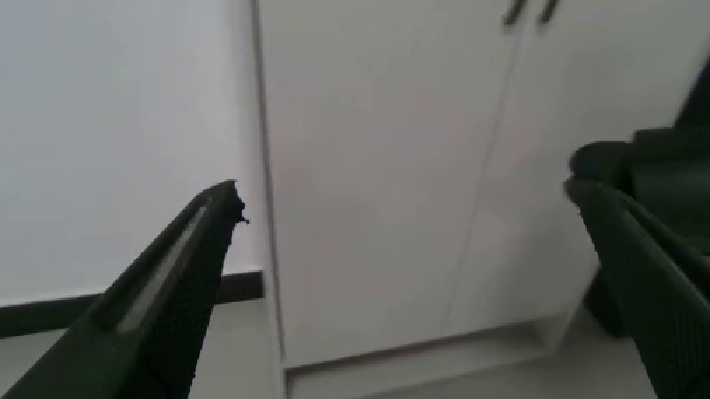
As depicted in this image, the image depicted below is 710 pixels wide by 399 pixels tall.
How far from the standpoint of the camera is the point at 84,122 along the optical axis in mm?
682

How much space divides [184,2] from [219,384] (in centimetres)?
62.4

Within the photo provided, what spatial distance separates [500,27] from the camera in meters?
0.46

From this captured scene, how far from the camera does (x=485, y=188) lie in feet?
1.87

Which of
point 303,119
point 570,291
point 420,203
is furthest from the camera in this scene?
point 570,291

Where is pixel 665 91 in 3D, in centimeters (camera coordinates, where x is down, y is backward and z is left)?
(-13.8, -55.9, -39.6)

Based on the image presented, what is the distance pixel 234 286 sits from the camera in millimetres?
906

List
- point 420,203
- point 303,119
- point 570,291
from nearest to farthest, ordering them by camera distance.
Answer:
point 303,119 → point 420,203 → point 570,291

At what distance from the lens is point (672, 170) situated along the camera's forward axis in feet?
1.16

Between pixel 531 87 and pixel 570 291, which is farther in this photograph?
pixel 570 291

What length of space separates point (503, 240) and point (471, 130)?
19.2cm

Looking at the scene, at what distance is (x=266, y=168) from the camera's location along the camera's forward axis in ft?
1.55

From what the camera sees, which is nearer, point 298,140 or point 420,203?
point 298,140

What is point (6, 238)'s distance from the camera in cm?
74.2

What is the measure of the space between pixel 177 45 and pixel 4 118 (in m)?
0.26

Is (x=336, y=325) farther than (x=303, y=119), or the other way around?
(x=336, y=325)

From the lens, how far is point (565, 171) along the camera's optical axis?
59.1cm

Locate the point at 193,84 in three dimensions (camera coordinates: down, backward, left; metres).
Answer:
(-0.171, -0.690, 0.239)

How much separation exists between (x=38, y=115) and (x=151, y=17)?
8.57 inches

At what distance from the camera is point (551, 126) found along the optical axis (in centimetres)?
54.3

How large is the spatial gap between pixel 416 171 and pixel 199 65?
372 mm

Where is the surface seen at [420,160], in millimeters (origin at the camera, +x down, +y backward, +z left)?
(-45, -521, -75)

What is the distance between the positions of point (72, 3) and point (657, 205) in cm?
70.6
